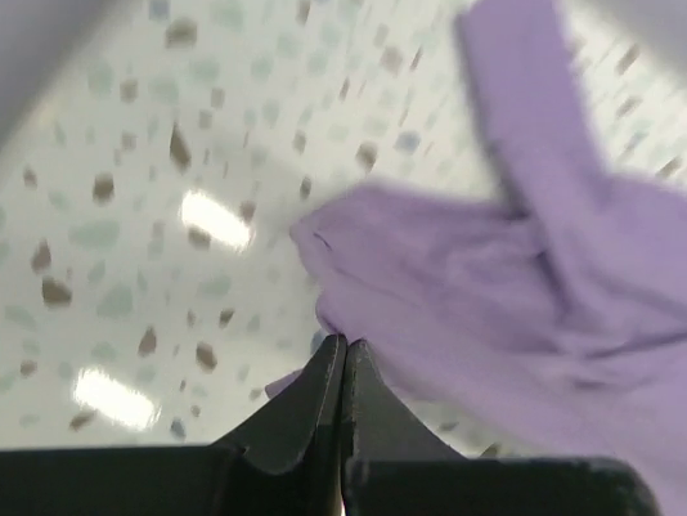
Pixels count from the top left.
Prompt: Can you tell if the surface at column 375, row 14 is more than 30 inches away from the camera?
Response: no

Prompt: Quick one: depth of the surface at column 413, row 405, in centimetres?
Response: roughly 40.4 centimetres

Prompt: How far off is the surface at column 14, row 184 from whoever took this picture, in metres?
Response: roughly 0.368 metres

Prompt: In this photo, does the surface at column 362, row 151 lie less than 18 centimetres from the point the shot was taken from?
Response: no

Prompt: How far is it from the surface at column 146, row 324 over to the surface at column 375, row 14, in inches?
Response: roughly 12.4 inches

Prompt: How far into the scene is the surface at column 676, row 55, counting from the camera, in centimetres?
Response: roughly 48.0 centimetres

